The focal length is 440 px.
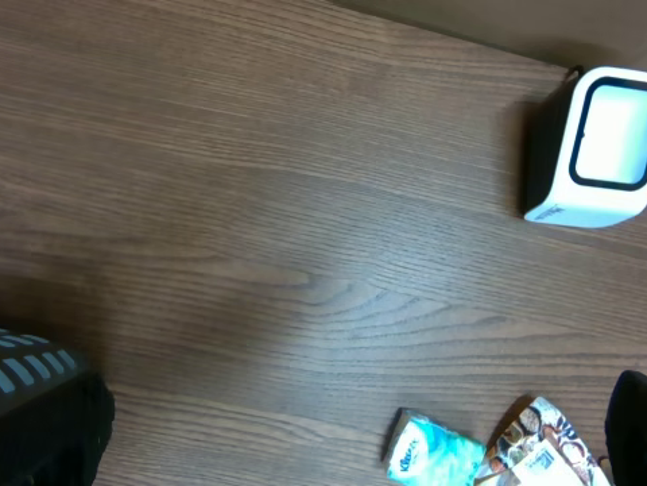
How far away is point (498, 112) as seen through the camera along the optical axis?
0.42m

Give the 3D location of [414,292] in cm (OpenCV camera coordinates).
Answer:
(8.3, 4.5, 39.7)

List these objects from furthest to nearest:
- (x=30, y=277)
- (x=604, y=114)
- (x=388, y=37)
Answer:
(x=388, y=37)
(x=30, y=277)
(x=604, y=114)

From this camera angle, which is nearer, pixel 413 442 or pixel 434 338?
pixel 413 442

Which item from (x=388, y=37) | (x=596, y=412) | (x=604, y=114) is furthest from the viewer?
(x=388, y=37)

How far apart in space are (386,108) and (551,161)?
153mm

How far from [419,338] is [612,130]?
23.4cm

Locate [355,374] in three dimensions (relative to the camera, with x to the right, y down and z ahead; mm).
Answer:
(28, 116, 387)

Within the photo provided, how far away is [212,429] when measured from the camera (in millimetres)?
373

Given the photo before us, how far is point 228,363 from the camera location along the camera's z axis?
379 mm

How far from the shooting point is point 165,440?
1.212 ft

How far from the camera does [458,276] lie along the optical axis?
0.40m

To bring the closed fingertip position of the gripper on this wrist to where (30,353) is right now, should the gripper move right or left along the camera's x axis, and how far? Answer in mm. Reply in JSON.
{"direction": "left", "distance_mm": 191}

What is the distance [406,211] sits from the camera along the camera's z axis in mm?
403

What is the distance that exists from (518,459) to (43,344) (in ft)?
1.27

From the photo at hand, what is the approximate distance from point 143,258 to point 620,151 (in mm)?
407

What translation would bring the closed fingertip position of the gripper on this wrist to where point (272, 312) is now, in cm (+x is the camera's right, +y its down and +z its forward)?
(-4.6, 2.7, 29.1)

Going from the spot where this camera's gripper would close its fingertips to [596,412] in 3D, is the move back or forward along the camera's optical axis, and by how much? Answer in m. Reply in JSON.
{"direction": "back", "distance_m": 0.018}

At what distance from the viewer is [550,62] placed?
1.405 ft

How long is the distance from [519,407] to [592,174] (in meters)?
0.21

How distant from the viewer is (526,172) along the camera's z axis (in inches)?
16.38

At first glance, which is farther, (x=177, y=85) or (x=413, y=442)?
(x=177, y=85)

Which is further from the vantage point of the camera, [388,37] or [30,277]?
[388,37]

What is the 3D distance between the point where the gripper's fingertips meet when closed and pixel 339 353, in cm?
29.9

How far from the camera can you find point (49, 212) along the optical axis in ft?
1.24

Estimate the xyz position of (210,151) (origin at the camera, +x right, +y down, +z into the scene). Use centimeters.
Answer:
(-10.0, -8.1, 39.4)

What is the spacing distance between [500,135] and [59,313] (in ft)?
1.40
